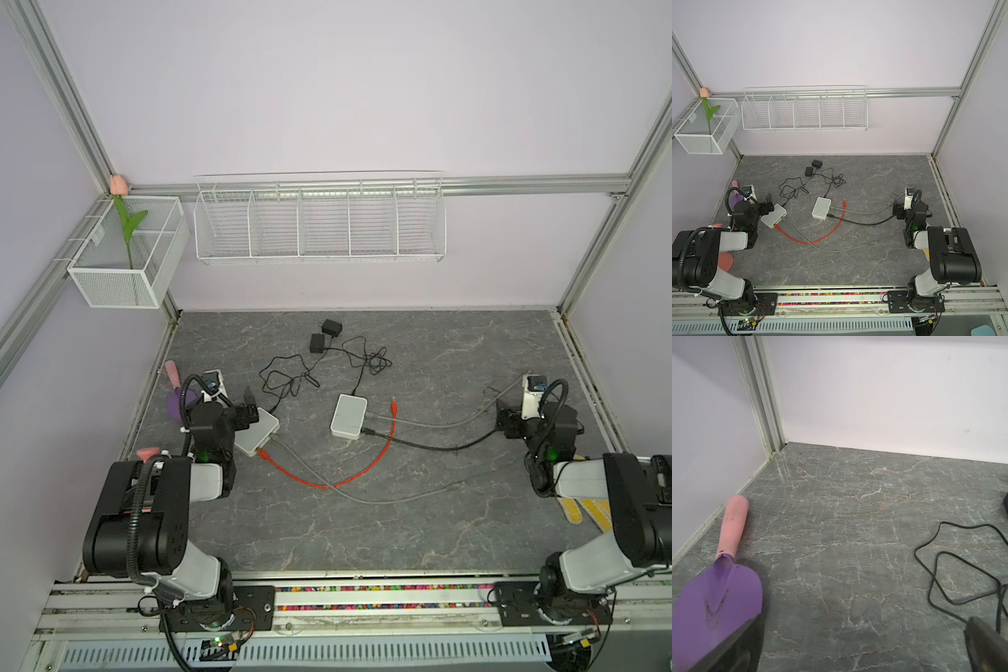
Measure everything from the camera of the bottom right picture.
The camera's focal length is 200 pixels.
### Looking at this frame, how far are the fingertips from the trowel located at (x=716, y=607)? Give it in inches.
about 5.8 in

